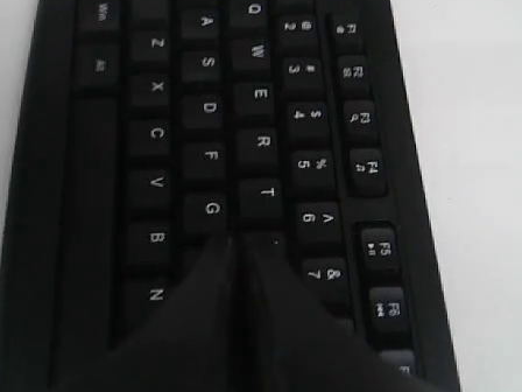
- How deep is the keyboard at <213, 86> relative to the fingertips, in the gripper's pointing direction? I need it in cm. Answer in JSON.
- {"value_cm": 10.5}
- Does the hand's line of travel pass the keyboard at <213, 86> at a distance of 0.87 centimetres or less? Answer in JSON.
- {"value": false}
